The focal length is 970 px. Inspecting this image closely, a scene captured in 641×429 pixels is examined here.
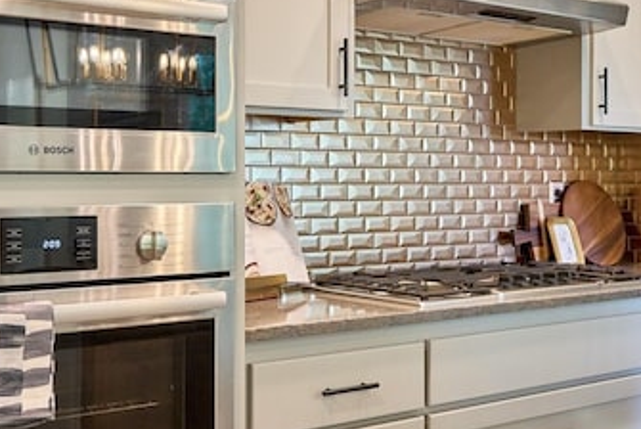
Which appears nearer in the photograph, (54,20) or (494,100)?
(54,20)

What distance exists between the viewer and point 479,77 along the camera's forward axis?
324 cm

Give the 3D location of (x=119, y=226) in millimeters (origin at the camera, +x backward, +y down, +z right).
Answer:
(-1799, 22, -362)

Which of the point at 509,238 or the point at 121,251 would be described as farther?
the point at 509,238

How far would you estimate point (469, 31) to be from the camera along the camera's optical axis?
301 cm

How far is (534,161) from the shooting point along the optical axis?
11.2 ft

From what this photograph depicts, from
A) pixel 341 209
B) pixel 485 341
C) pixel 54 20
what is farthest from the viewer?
pixel 341 209

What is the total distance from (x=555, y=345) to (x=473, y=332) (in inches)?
11.8

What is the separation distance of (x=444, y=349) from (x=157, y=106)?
0.94 m

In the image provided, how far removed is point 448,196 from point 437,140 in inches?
7.4

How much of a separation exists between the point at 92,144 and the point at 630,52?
208 cm

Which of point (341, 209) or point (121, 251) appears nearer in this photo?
point (121, 251)

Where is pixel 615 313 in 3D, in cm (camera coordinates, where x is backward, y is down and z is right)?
(-268, 28, 83)

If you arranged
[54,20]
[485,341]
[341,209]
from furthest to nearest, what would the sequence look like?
[341,209] → [485,341] → [54,20]

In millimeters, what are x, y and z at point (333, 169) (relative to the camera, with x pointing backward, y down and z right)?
(-2898, -134, 41)

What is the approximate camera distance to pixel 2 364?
5.40 feet

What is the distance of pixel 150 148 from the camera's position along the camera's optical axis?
5.99 feet

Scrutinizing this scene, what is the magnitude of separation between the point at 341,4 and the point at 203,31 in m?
0.73

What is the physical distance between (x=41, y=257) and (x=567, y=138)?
228 cm

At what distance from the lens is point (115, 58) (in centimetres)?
180

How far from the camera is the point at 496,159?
10.8ft

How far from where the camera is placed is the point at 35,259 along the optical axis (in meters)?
1.72

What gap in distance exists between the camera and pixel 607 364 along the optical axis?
105 inches
